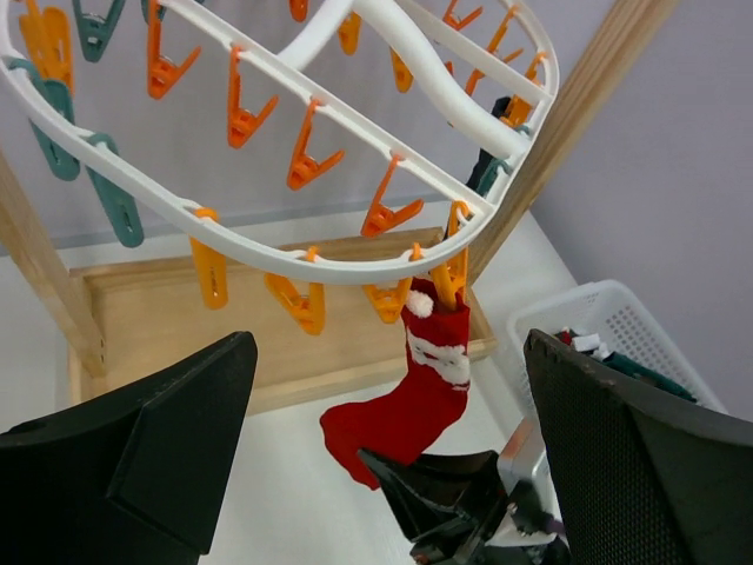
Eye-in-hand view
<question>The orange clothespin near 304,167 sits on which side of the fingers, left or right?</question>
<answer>Left.</answer>
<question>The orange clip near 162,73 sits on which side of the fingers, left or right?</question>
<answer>Left.</answer>
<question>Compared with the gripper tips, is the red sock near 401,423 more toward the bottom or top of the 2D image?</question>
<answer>Bottom.</answer>
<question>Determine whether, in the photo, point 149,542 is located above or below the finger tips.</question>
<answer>Below.</answer>
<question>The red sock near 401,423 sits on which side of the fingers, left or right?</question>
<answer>Right.</answer>
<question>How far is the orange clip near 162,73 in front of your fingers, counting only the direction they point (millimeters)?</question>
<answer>249 millimeters.</answer>
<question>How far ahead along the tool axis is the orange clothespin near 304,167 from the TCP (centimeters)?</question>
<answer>19.4 centimeters.</answer>
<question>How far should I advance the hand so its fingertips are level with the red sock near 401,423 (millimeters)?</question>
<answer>66 millimeters.</answer>
